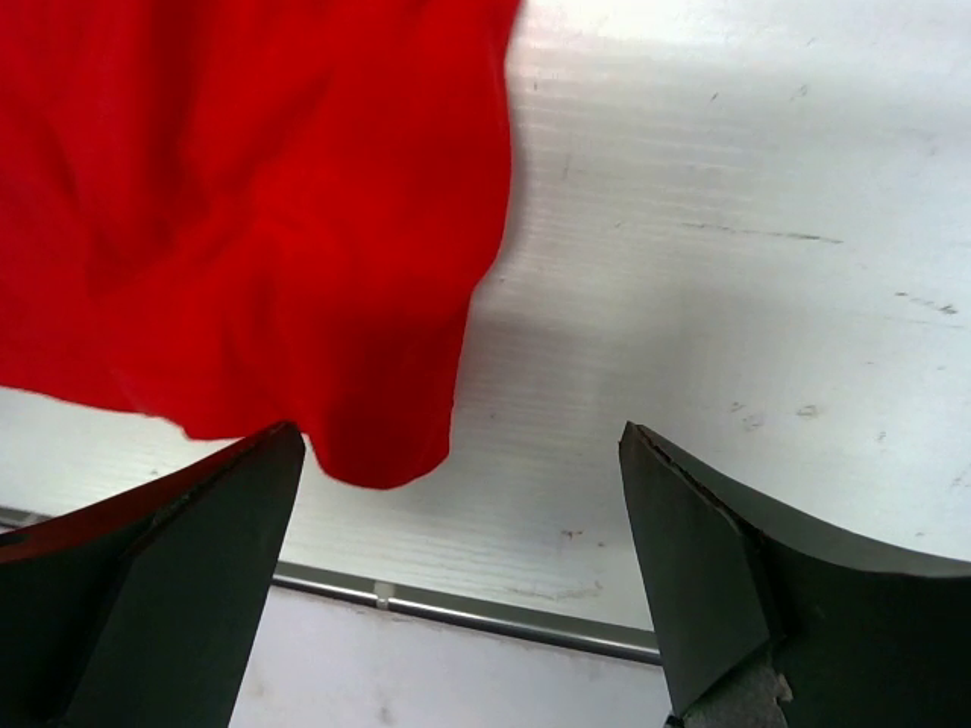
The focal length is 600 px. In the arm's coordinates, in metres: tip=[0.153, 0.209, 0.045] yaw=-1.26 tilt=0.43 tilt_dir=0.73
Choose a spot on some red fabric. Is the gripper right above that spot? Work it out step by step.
Red fabric: pixel (254, 190)
Going straight down, the gripper lands at: (487, 372)
Error right in the picture ≈ -0.063 m
Error up in the picture ≈ 0.053 m
Picture right, in the arm's axes = (cos(yaw), sin(yaw)) = (cos(-1.26), sin(-1.26)) = (0.306, -0.952)
Picture up, in the arm's axes = (-sin(yaw), cos(yaw)) = (0.952, 0.306)
Move = error right * picture right + error up * picture up = -0.063 * (0.306, -0.952) + 0.053 * (0.952, 0.306) = (0.031, 0.076) m
New position = tip + move = (0.153, 0.209) + (0.031, 0.076) = (0.184, 0.285) m
Distance to move = sqrt(0.031^2 + 0.076^2) = 0.082 m
Lined up (within 0.02 m)? 0.082 >= 0.02, so no
